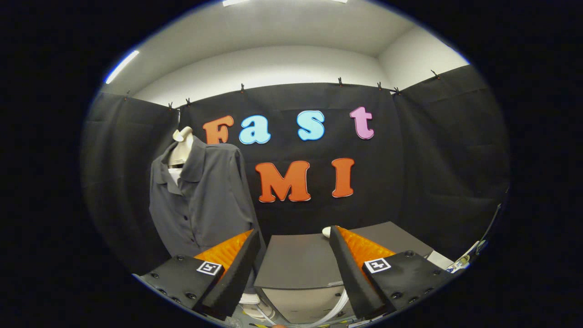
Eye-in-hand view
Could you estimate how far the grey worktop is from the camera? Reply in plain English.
Measured from the camera, the grey worktop is 38.5 cm away.
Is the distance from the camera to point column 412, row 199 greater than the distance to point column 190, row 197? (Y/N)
Y
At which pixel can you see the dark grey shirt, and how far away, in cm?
column 203, row 195, 36.2 cm
